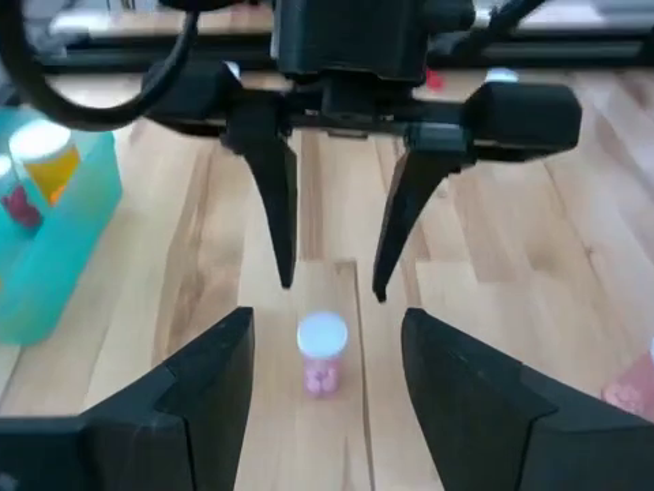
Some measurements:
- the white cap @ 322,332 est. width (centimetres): 2.5
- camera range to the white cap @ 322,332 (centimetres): 23.1
